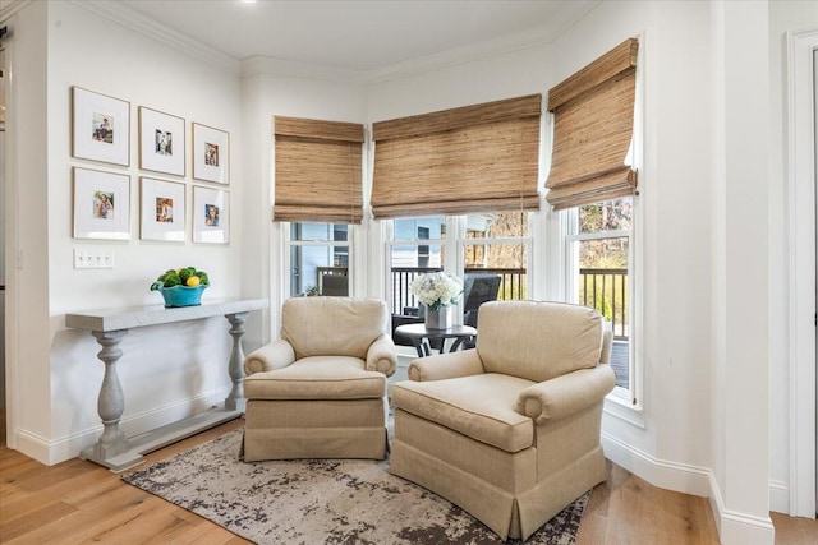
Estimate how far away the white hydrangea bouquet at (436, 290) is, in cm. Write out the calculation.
Endpoints: (410, 289), (462, 289)
Real size: about 36.6 cm
Apparent size = 462 - 410 = 52 px
Focal length: about 450 px
Depth = focal length * real size / apparent size = 450 * 36.6 / 52 = 316.7 cm
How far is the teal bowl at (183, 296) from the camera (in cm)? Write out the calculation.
Endpoints: (158, 290), (207, 288)
Real size: about 32.1 cm
Apparent size = sqrt((207 - 158)^2 + (290 - 288)^2) = 49 px
Depth = focal length * real size / apparent size = 450 * 32.1 / 49 = 294.8 cm
